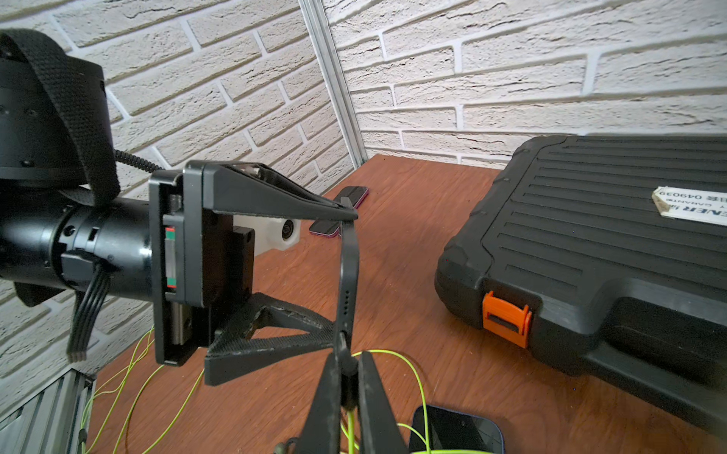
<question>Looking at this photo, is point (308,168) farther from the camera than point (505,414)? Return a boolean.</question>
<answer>true</answer>
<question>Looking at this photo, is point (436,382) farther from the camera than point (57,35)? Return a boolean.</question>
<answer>false</answer>
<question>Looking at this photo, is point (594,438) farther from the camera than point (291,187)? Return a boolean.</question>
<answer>true</answer>
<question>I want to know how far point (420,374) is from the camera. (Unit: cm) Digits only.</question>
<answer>25.1</answer>
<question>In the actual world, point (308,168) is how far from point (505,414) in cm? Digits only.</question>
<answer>58.4</answer>
